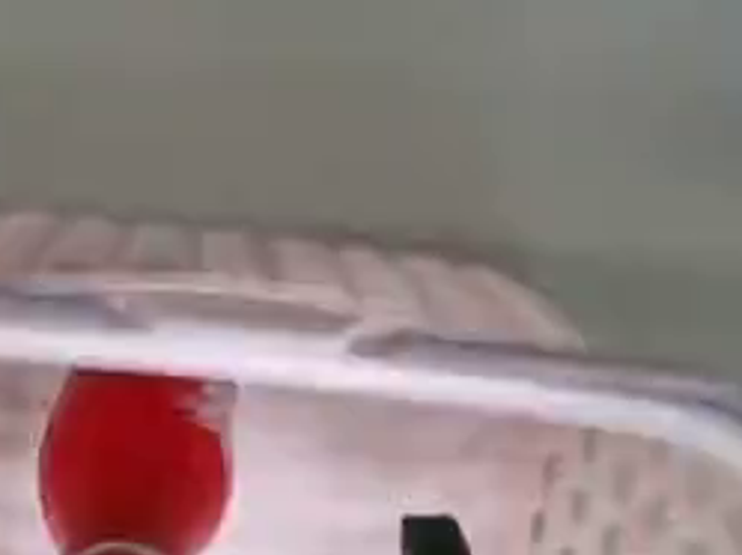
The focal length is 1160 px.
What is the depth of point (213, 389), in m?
0.332
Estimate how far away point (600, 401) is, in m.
0.249
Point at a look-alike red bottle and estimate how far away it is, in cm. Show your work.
Pixel: (138, 466)
Edge pixels: (55, 539), (207, 545)
Apparent size = sqrt((207 - 55)^2 + (545 - 539)^2) = 152 px
Actual size ≈ 3.9 cm
Distance from the camera = focal length * actual size / apparent size = 1160 * 3.9 / 152 = 29.8 cm
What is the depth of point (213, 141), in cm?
40.0
